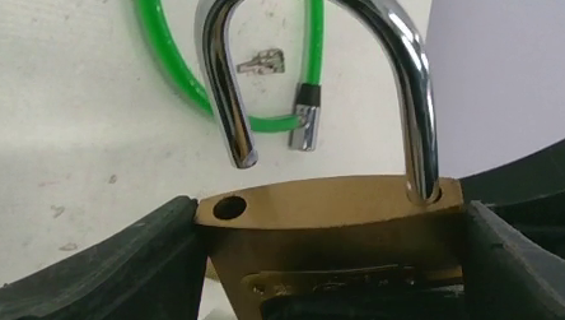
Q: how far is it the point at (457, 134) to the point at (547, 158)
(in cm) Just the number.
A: 58.8
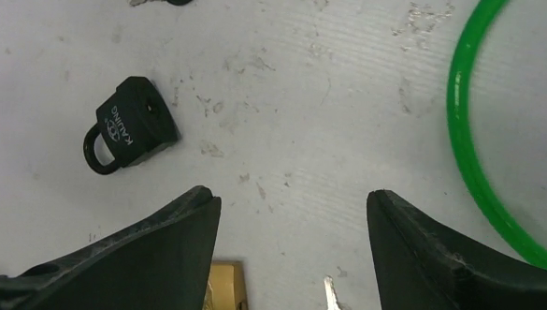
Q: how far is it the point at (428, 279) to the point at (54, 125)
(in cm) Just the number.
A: 38.0
